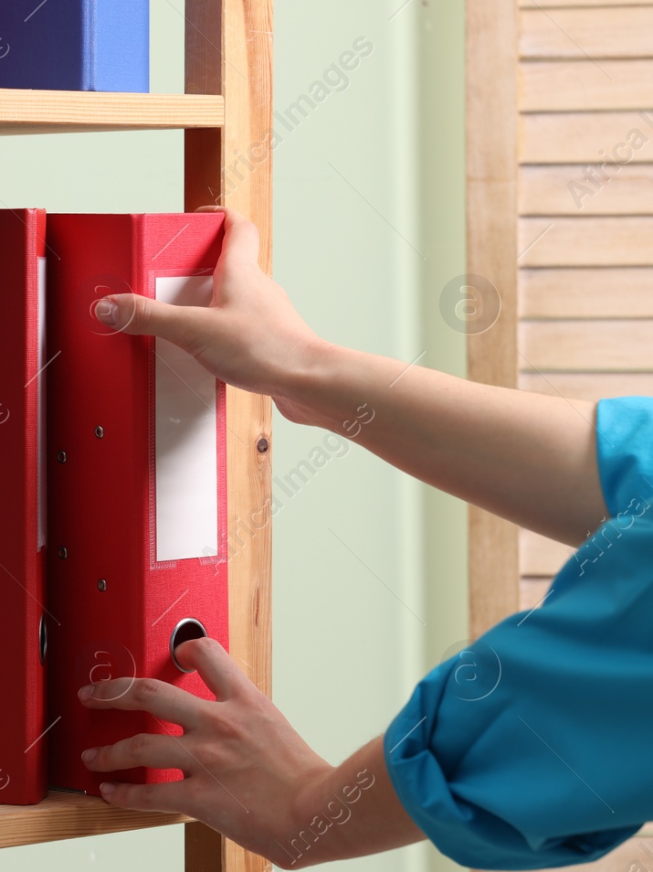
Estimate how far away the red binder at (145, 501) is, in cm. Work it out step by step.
Edge pixels: (138, 213), (134, 782)
True span ≈ 27.6 cm
Apparent span = √((138 - 134)² + (782 - 213)²) = 569 px
Focal length ≈ 4000 px
Distance from the camera = focal length · true span / apparent span = 4000 · 27.6 / 569 = 194.0 cm
